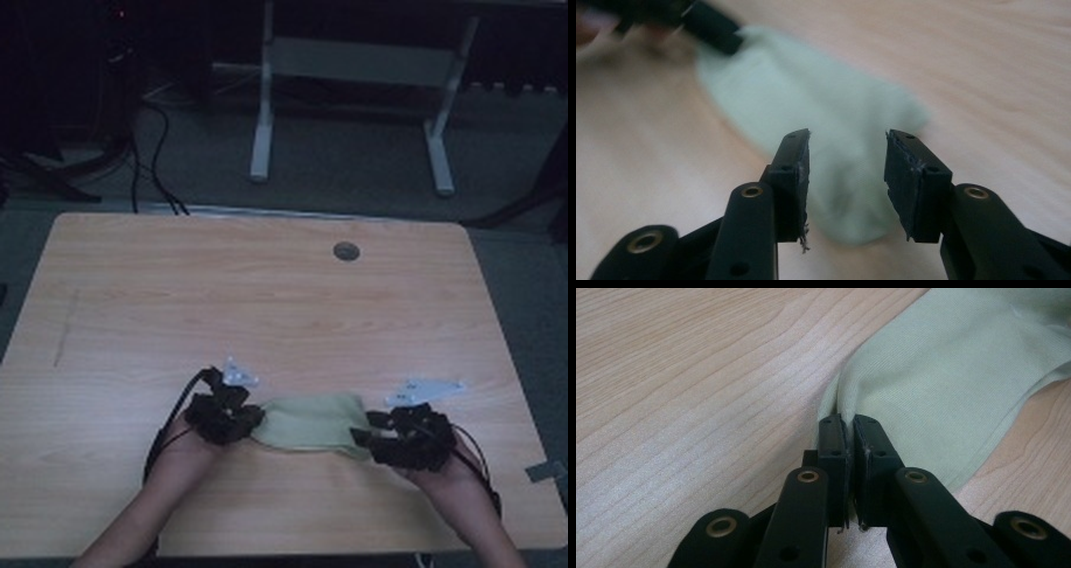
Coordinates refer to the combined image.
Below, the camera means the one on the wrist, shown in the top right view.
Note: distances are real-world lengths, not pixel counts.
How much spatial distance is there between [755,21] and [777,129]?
113 millimetres

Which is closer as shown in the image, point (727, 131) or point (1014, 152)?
point (1014, 152)

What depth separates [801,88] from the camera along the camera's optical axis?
18.6cm

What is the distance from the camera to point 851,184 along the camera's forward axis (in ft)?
0.497

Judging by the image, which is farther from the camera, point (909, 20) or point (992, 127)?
point (909, 20)

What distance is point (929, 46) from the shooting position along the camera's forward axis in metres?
0.191

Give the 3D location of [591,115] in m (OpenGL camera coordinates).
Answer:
(-0.180, 0.019, -0.197)

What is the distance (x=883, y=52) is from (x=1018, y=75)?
9.3 centimetres

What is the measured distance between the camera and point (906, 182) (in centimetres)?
8.1

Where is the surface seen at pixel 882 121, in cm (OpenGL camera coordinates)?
(3.9, 1.2, -16.7)

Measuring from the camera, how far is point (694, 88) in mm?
197

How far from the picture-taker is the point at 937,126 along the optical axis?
0.530 feet

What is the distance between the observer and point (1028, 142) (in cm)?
15.1

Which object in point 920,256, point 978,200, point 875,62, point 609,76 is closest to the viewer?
point 978,200

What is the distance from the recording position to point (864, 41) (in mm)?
199

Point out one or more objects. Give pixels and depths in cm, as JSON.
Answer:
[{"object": "cloth", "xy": [821, 105], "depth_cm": 17.8}]

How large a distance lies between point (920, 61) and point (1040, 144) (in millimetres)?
90

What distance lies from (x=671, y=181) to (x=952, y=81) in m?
0.201
